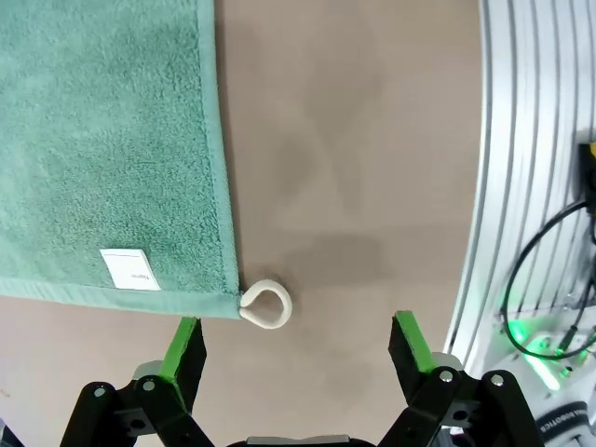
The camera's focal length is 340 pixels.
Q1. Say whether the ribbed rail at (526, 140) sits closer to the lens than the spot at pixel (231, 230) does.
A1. Nope

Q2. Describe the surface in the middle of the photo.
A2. It is a smooth, tan, slightly glossy surface with soft shadows or reflections on it.

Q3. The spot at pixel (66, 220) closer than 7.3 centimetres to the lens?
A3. Nope

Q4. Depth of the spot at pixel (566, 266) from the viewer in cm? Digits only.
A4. 32.9

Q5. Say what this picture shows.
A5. A green towel with a white label and a pale hanging loop lies on a tan surface, with black-and-green gripper fingers at the bottom and a ribbed silvery metal structure with black cables on the right.

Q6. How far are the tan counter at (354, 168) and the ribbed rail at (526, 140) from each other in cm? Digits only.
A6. 24.2

